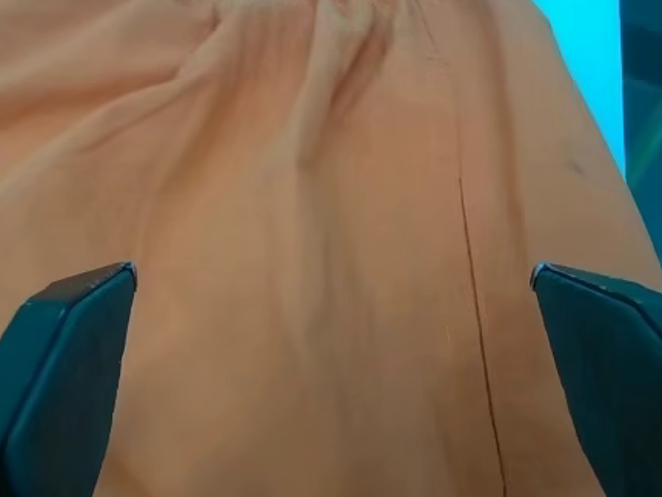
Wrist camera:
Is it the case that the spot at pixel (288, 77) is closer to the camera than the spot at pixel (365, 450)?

No.

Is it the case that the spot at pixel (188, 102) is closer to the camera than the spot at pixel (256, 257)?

No.

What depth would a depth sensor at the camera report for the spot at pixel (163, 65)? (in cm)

Approx. 18.4 cm.

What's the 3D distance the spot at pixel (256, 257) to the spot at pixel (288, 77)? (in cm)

Approx. 6.3 cm.

